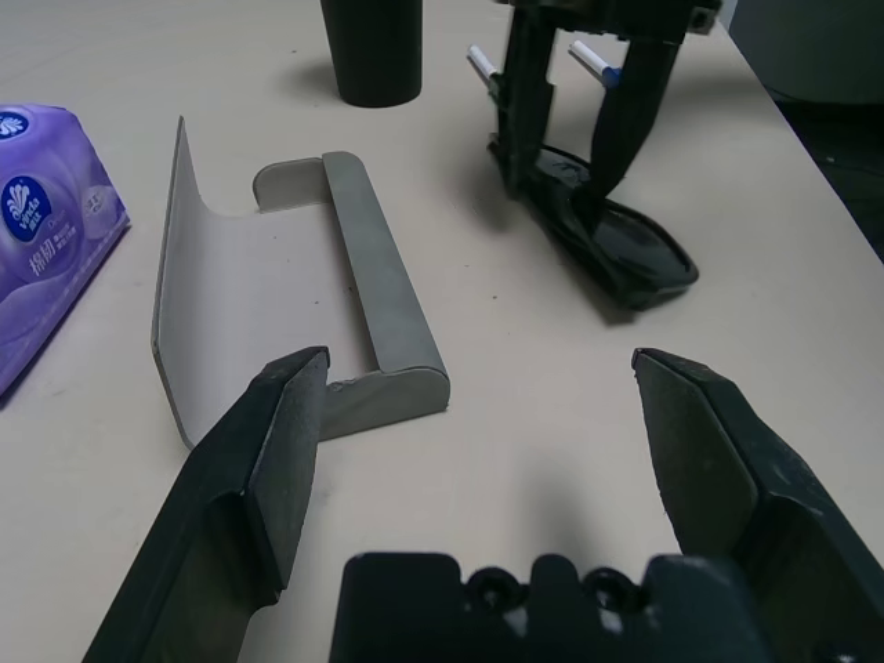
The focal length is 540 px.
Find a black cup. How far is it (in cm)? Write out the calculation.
Position in the image: (373, 53)
Opposite edges: (330, 53), (421, 53)
Span in the image = 421 - 330 = 91 px
Actual span ≈ 6.2 cm
Distance from the camera = focal length * actual span / span in the image = 540 * 6.2 / 91 = 36.8 cm
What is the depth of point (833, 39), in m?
1.87
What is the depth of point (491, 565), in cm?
15.0
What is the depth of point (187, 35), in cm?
51.5
